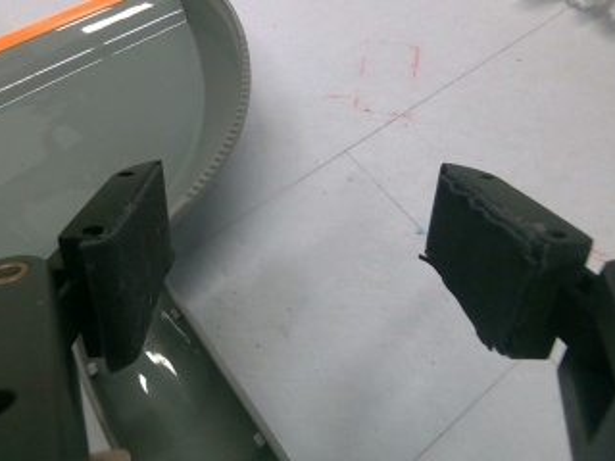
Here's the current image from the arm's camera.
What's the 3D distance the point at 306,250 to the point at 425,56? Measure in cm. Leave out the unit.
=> 11
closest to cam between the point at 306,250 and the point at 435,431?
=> point at 435,431
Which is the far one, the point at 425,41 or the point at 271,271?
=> point at 425,41
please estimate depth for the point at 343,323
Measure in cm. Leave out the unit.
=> 14
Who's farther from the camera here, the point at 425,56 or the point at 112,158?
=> point at 425,56
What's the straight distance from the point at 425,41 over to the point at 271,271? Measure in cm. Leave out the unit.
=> 13
